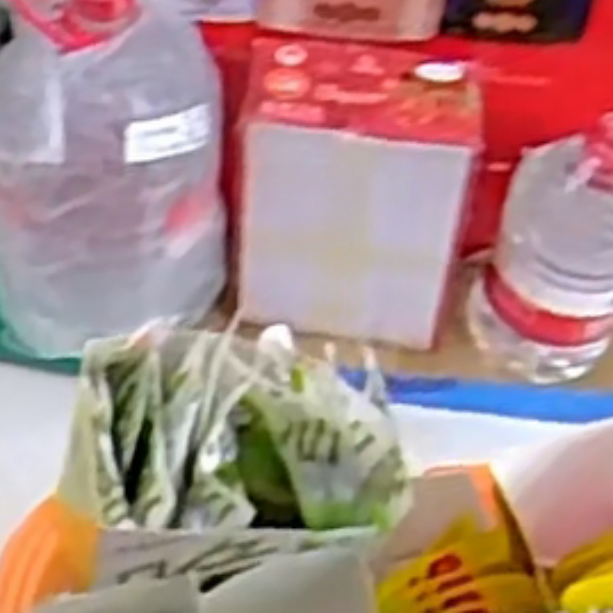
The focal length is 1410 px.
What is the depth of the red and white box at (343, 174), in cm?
151.5
